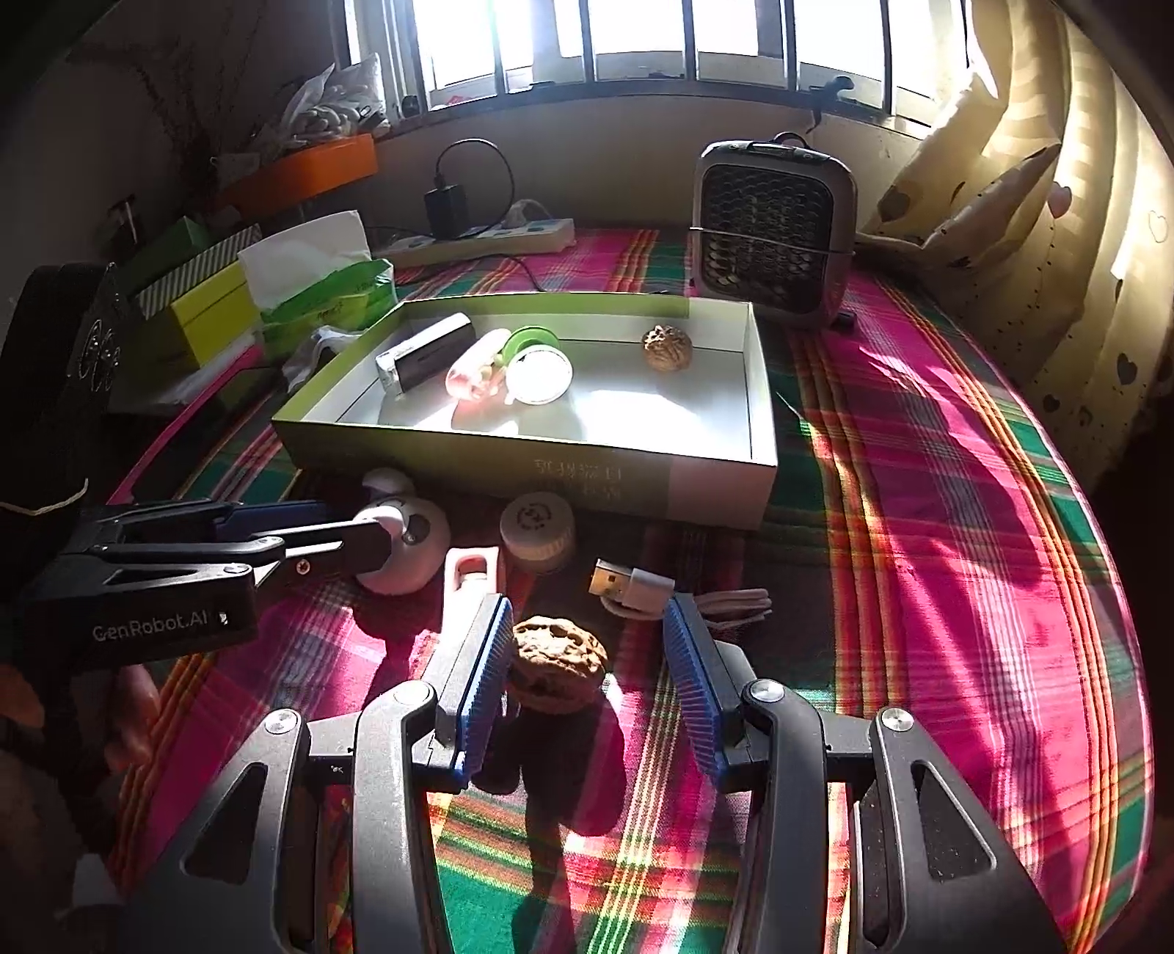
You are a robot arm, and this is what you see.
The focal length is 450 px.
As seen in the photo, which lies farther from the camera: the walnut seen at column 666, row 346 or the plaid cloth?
The walnut

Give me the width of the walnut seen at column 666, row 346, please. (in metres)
0.027 m

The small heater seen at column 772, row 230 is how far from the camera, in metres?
0.245 m

